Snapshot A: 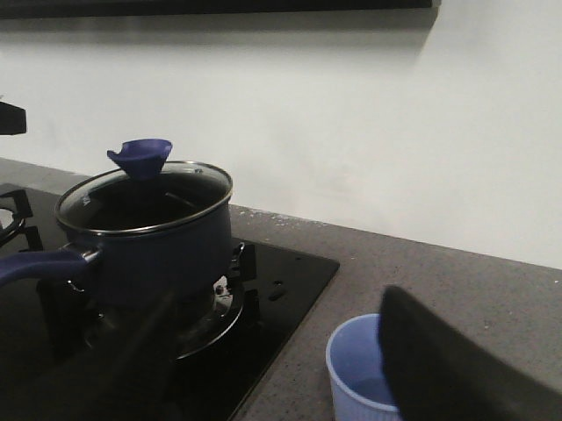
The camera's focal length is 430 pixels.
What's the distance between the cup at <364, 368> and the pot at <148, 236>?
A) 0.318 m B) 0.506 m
A

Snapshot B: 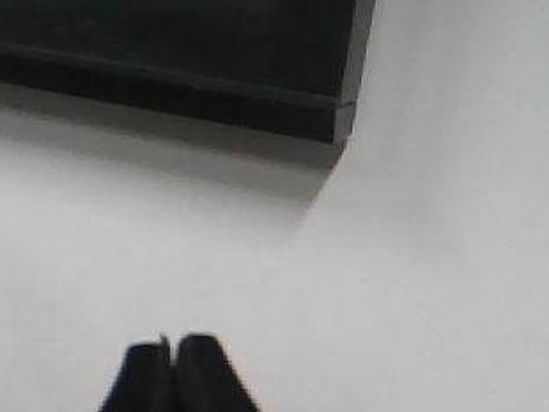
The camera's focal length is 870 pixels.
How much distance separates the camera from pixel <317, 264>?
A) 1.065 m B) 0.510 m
B

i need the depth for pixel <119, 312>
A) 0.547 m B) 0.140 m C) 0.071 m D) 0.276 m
A

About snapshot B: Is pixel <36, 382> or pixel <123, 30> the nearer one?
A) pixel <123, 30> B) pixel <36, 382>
A

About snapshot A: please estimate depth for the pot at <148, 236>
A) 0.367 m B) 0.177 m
A

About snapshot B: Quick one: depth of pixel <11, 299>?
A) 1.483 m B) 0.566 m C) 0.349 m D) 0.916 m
B

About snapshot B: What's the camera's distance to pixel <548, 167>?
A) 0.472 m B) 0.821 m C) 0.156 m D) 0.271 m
A

